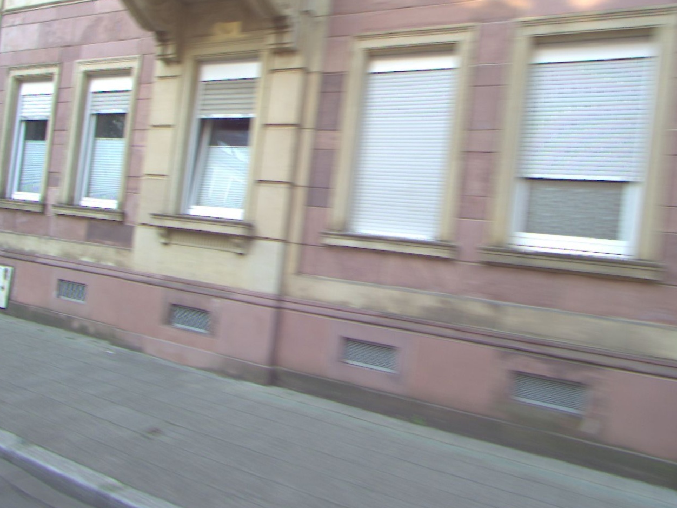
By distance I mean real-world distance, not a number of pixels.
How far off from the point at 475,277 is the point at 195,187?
145 inches

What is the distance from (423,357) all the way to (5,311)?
21.1 ft

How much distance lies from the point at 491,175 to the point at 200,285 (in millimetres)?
3442

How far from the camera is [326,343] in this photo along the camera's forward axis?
5.43 meters

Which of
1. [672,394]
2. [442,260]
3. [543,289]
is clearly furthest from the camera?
[442,260]

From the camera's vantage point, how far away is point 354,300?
17.7 feet

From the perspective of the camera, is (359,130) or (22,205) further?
(22,205)

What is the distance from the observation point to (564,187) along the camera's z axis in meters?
4.79

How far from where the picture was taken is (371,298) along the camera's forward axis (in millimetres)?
5329

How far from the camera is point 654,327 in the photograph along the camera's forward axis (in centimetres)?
420

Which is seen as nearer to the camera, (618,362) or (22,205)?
(618,362)

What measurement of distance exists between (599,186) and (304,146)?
2.94m

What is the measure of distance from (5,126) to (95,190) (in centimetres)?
211

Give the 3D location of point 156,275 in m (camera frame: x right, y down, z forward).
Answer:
(-2.23, 0.26, 6.54)

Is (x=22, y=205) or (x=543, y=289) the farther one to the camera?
(x=22, y=205)

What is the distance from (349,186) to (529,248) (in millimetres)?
1909

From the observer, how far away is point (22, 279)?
7.82m

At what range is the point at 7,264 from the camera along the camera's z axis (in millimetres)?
8029

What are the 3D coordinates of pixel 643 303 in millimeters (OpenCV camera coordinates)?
(2459, 383, 4277)

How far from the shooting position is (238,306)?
586 cm

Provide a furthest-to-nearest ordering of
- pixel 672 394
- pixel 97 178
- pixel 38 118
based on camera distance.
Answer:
pixel 38 118 → pixel 97 178 → pixel 672 394

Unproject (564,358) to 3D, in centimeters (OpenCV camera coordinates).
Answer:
(188, 84, 440)

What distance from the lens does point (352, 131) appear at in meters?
5.63
